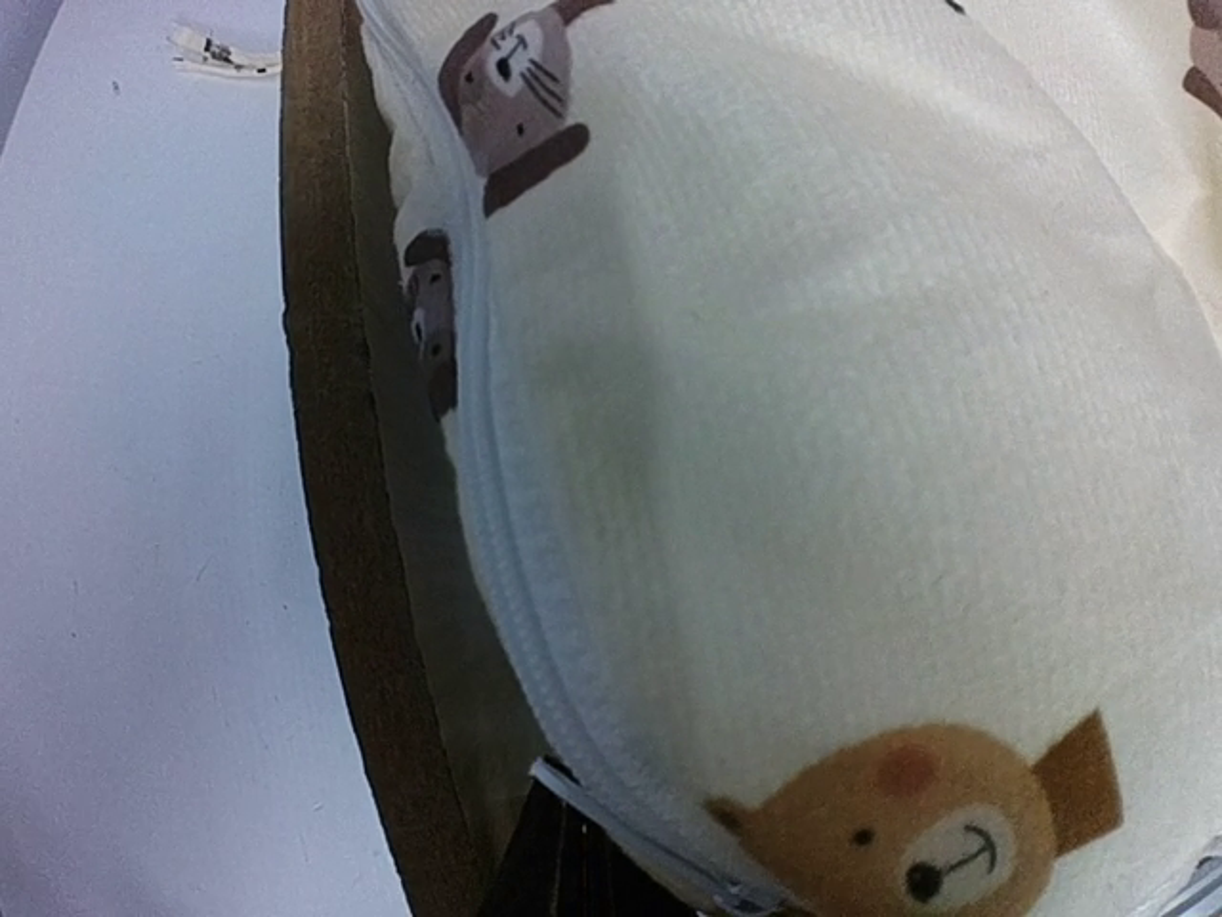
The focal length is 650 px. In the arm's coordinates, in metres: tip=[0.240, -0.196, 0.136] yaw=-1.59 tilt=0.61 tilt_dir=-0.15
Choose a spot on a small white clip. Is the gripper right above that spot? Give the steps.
Small white clip: at (220, 52)
Spot straight below the gripper: (558, 654)
Gap right in the image ≈ -0.189 m
Gap up in the image ≈ 0.289 m
Image right, in the arm's axes = (cos(yaw), sin(yaw)) = (cos(-1.59), sin(-1.59)) = (-0.019, -1.000)
Image up, in the arm's axes = (-sin(yaw), cos(yaw)) = (1.000, -0.019)
Move = gap right × image right + gap up × image up = -0.189 × (-0.019, -1.000) + 0.289 × (1.000, -0.019) = (0.293, 0.184) m
Goal = tip + move = (0.240, -0.196) + (0.293, 0.184) = (0.533, -0.012) m
Distance to move = √(0.293² + 0.184²) = 0.346 m
Lined up (within 0.02 m)? 0.346 ≥ 0.02, so no
